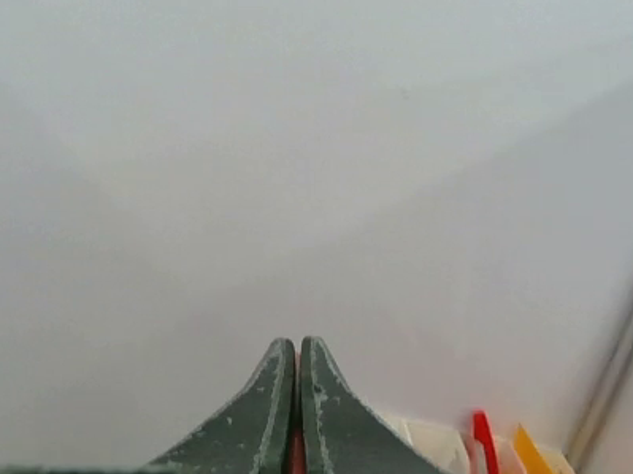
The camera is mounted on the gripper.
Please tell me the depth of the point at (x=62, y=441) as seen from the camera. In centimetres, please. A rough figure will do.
85 cm.
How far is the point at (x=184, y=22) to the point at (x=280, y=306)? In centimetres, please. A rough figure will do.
36 cm
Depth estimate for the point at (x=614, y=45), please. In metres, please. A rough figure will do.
About 0.73 m.
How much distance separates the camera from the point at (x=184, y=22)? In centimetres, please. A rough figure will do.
Its depth is about 71 cm.
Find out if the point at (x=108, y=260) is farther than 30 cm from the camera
Yep.
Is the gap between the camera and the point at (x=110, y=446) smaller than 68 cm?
Nope.
